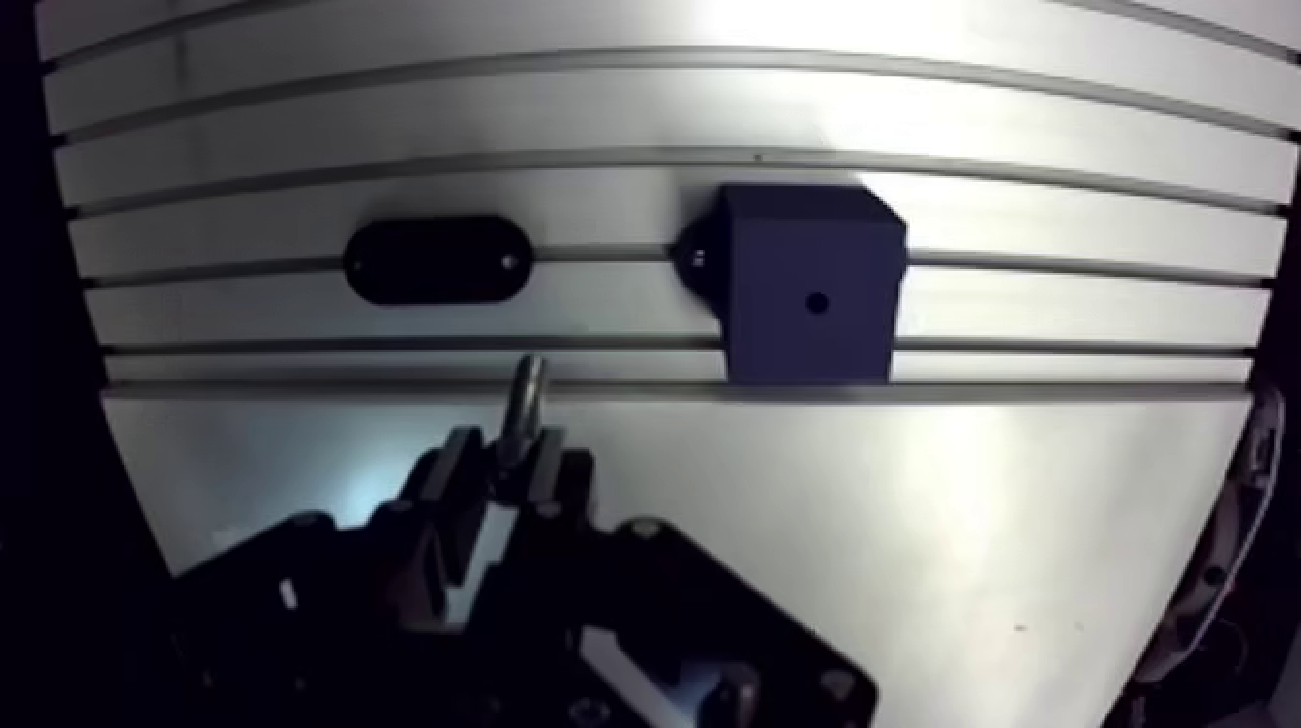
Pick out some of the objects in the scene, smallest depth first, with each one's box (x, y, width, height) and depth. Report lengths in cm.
- dark purple box: [718, 184, 188, 201], 30.3 cm
- black oval plate: [343, 217, 191, 89], 36.4 cm

